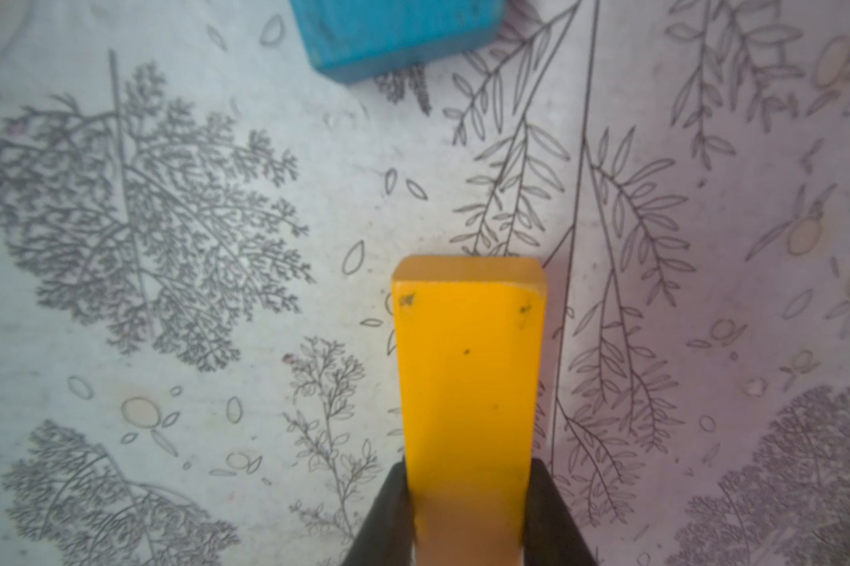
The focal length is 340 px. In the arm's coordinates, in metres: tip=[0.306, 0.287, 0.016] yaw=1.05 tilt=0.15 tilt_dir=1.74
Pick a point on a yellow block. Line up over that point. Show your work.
Yellow block: at (475, 474)
Going straight down, the gripper lands at: (466, 484)
Offset right in the picture ≈ 0.001 m
Offset up in the picture ≈ 0.017 m
Picture right, in the arm's axes = (cos(yaw), sin(yaw)) = (cos(1.05), sin(1.05)) = (0.498, 0.867)
Picture up, in the arm's axes = (-sin(yaw), cos(yaw)) = (-0.867, 0.498)
Move = offset right × picture right + offset up × picture up = 0.001 × (0.498, 0.867) + 0.017 × (-0.867, 0.498) = (-0.014, 0.009) m
New position = tip + move = (0.306, 0.287) + (-0.014, 0.009) = (0.292, 0.296) m
Distance to move = √((-0.014)² + 0.009²) = 0.017 m
Already lined up (within 0.02 m)? 0.017 < 0.02, so yes
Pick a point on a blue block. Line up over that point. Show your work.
Blue block: at (432, 34)
Going straight down, the gripper lands at: (466, 484)
Offset right in the picture ≈ -0.007 m
Offset up in the picture ≈ 0.097 m
Picture right, in the arm's axes = (cos(yaw), sin(yaw)) = (cos(1.05), sin(1.05)) = (0.498, 0.867)
Picture up, in the arm's axes = (-sin(yaw), cos(yaw)) = (-0.867, 0.498)
Move = offset right × picture right + offset up × picture up = -0.007 × (0.498, 0.867) + 0.097 × (-0.867, 0.498) = (-0.088, 0.042) m
New position = tip + move = (0.306, 0.287) + (-0.088, 0.042) = (0.218, 0.329) m
Distance to move = √((-0.088)² + 0.042²) = 0.098 m
Already lined up (within 0.02 m)? 0.098 ≥ 0.02, so no
